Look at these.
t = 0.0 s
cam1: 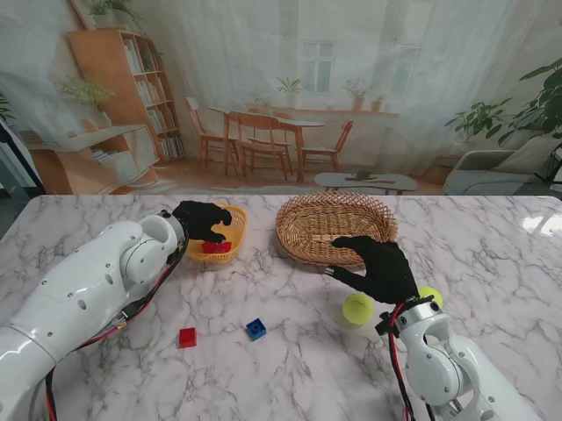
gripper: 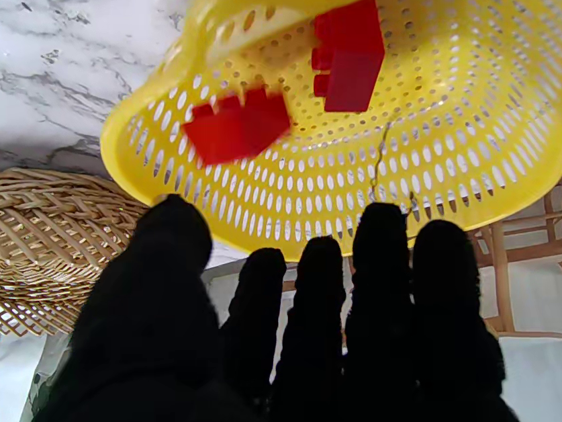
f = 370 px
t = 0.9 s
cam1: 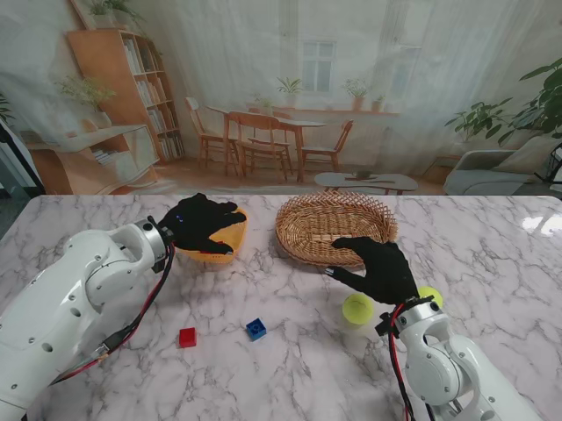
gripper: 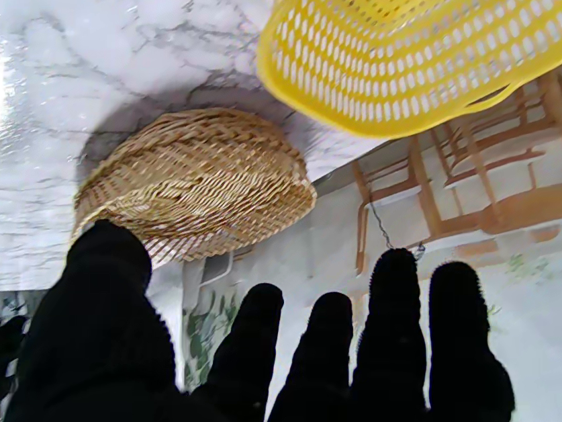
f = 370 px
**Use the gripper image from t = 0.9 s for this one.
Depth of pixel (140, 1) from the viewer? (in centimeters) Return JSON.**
{"answer_cm": 21.9}

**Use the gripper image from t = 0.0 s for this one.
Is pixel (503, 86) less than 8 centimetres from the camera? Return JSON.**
{"answer": false}

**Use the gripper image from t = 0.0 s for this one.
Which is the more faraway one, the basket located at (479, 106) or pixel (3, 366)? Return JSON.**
{"answer": "pixel (3, 366)"}

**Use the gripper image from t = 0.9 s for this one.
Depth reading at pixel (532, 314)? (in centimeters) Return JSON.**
{"answer_cm": 51.0}

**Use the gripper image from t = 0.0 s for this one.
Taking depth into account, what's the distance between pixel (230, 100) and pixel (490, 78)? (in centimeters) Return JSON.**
{"answer_cm": 12.2}

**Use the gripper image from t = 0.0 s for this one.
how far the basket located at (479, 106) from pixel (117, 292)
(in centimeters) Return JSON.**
{"answer_cm": 18.8}

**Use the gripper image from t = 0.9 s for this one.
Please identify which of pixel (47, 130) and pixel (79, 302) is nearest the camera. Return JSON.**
{"answer": "pixel (79, 302)"}

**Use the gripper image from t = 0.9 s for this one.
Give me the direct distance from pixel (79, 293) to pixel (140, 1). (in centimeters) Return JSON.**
{"answer_cm": 20.8}

